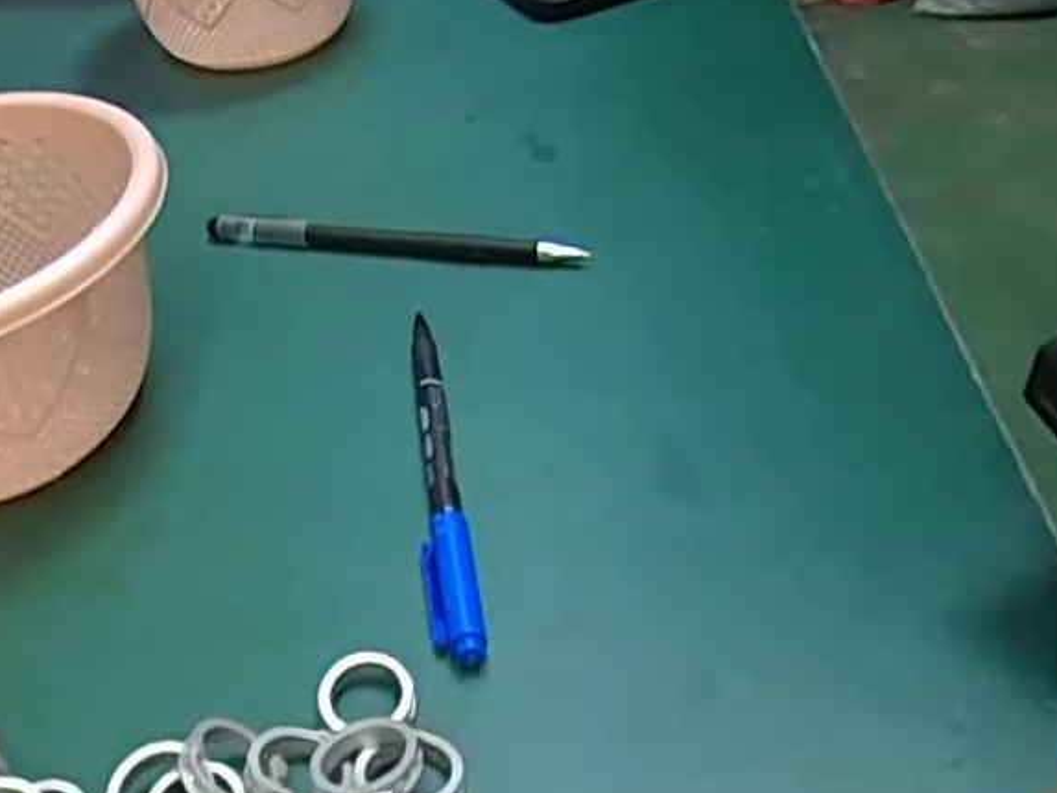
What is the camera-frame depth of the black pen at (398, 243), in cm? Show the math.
Edges: (205, 227), (590, 257)
True size across the line of sight ≈ 15.3 cm
Apparent size = √((590 - 205)² + (257 - 227)²) = 386 px
Focal length ≈ 1170 px
Distance = focal length × true size / apparent size = 1170 × 15.3 / 386 = 46.4 cm
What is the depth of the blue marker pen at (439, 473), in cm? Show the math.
Edges: (415, 318), (468, 672)
True size across the line of sight ≈ 10.8 cm
Apparent size = √((468 - 415)² + (672 - 318)²) = 358 px
Distance = focal length × true size / apparent size = 1170 × 10.8 / 358 = 35.3 cm
